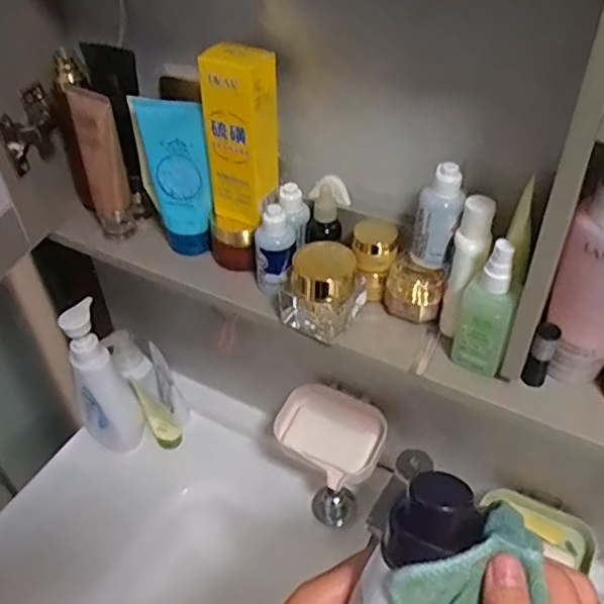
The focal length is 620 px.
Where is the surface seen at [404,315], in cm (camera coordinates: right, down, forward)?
(9.3, 1.2, 56.6)

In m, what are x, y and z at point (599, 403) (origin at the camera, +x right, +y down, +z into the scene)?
(0.245, 0.084, 0.514)

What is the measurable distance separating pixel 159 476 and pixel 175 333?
0.215 meters

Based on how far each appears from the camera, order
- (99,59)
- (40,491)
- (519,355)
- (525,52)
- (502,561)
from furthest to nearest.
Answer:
(40,491)
(99,59)
(525,52)
(519,355)
(502,561)

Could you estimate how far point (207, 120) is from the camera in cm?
55.0

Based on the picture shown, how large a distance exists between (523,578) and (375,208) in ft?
1.258

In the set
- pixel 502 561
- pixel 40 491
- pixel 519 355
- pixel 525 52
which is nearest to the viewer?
pixel 502 561

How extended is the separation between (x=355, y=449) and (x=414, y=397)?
0.428ft

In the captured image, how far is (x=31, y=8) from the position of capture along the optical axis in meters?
0.697

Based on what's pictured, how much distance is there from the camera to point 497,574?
0.312m

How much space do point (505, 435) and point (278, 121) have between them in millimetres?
531

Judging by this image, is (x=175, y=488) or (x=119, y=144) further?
(x=175, y=488)

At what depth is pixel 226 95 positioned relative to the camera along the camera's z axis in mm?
533

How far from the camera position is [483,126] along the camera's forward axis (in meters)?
0.573

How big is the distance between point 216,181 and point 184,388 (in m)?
0.482

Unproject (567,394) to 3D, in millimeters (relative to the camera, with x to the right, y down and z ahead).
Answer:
(221, 77, 519)

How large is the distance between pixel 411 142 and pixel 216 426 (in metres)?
0.570

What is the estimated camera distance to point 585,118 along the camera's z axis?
1.161ft

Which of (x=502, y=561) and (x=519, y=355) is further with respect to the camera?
(x=519, y=355)

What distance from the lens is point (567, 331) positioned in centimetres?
48.6

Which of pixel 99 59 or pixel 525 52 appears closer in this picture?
pixel 525 52

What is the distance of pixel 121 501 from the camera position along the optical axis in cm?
88.5

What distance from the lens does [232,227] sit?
24.36 inches
